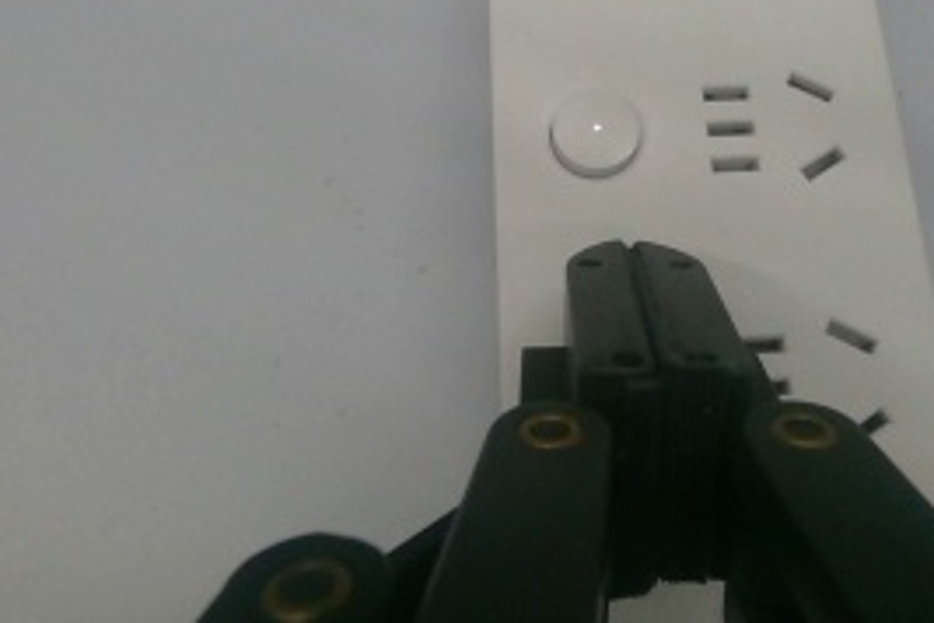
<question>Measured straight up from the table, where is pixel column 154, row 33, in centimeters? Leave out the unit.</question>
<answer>0.0</answer>
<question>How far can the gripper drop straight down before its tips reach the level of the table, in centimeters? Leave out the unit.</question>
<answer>3.7</answer>
